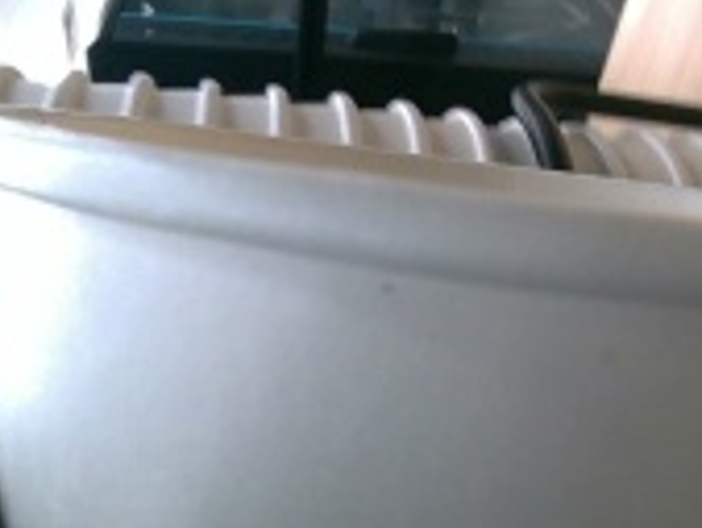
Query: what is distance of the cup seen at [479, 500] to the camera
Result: 2.0 in
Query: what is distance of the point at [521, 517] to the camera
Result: 2.0 in
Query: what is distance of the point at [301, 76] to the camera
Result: 53.1 in
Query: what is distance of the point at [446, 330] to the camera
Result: 1.9 in
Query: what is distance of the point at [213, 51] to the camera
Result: 61.3 in
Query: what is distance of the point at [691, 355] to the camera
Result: 1.9 in
